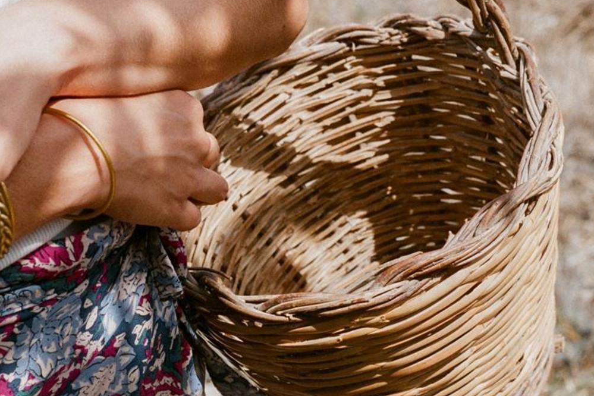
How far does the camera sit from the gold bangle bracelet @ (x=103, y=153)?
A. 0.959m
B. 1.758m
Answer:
A. 0.959m
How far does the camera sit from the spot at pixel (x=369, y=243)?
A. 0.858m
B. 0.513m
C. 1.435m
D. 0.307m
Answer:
C. 1.435m
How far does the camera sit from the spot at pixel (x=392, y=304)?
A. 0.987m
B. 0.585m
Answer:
A. 0.987m
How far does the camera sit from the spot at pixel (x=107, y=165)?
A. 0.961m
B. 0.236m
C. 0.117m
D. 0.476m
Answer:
A. 0.961m
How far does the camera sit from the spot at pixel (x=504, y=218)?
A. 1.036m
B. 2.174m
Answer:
A. 1.036m
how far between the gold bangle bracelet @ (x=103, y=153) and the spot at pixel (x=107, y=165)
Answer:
0.007m.
